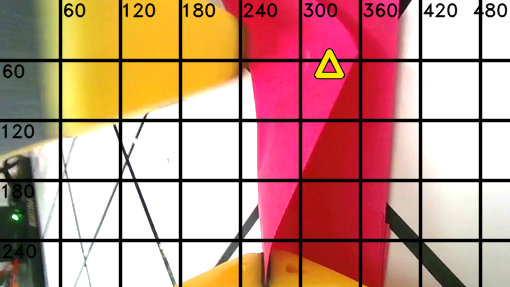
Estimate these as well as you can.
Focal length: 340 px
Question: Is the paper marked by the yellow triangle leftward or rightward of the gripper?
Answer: right

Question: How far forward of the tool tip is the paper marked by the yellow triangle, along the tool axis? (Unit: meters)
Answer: 0.024 meters

